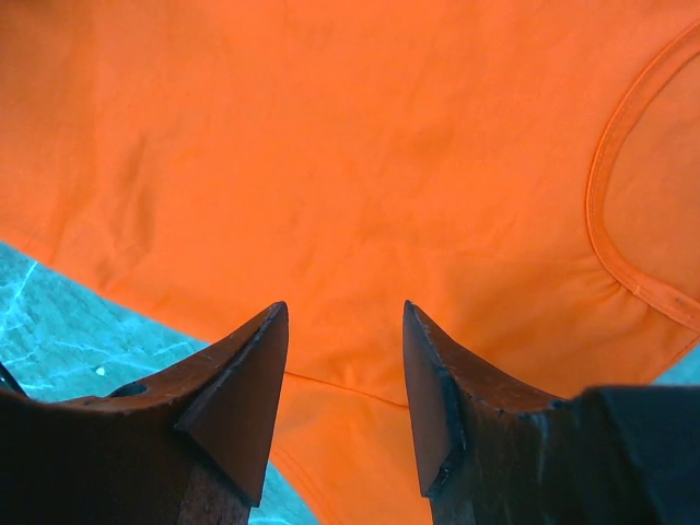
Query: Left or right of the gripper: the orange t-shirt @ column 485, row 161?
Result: For the orange t-shirt @ column 485, row 161, it's right.
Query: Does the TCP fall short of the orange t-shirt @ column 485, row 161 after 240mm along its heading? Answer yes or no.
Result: No
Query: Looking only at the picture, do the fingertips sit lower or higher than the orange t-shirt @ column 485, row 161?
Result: In the picture, the fingertips appear lower than the orange t-shirt @ column 485, row 161.
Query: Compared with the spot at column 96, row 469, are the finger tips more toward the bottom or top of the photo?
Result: The finger tips are closer to the top edge than the spot at column 96, row 469.
